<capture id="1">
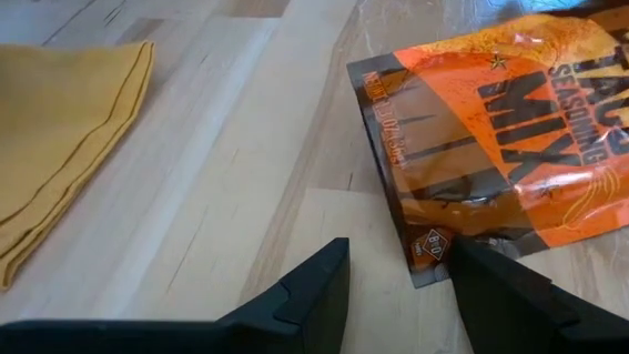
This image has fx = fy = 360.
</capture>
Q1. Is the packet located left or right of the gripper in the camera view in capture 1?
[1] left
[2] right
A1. [2] right

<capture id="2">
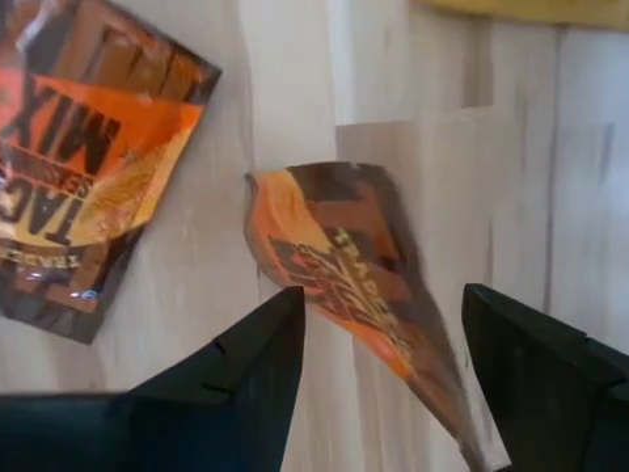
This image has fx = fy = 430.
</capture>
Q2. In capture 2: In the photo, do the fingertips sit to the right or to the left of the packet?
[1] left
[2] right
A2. [2] right

